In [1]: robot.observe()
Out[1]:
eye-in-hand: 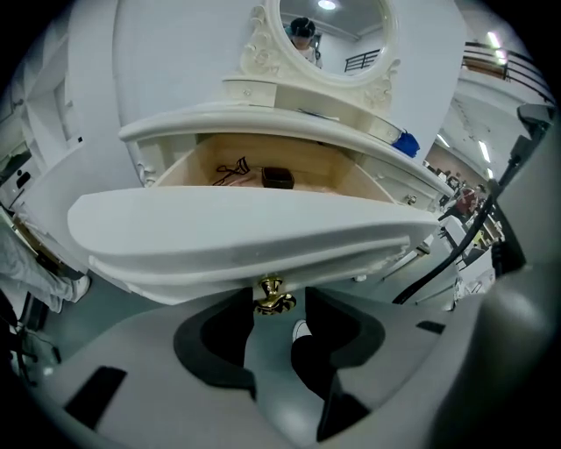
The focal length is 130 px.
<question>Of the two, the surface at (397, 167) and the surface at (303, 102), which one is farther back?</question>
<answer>the surface at (303, 102)</answer>
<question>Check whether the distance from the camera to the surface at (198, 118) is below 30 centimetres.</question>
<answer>yes</answer>
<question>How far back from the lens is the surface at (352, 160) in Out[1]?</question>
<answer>24.5 centimetres</answer>
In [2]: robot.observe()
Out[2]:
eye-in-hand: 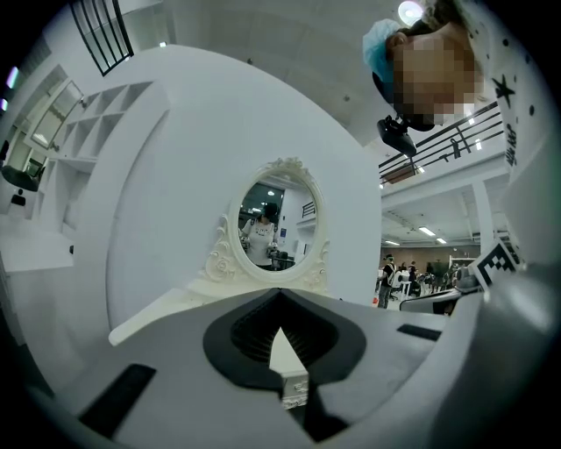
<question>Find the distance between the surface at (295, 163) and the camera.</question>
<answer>73.2 centimetres</answer>
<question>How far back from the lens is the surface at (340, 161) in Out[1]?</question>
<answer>27.4 centimetres</answer>
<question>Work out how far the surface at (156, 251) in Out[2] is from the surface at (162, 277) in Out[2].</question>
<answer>14.0 centimetres</answer>
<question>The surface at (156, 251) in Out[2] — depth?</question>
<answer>53.6 centimetres</answer>
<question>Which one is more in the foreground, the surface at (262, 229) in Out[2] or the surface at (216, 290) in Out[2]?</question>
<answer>the surface at (216, 290) in Out[2]</answer>
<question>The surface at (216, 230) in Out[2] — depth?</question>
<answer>61.8 centimetres</answer>
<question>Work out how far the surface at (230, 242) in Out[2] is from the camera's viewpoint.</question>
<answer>61.0 centimetres</answer>
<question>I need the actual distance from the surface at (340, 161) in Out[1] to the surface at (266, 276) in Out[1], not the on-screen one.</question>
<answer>30.0 centimetres</answer>
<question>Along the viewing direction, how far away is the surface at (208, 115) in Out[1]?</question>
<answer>13.5 centimetres</answer>
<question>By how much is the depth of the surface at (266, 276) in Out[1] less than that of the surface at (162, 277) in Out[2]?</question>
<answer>43.8 centimetres</answer>
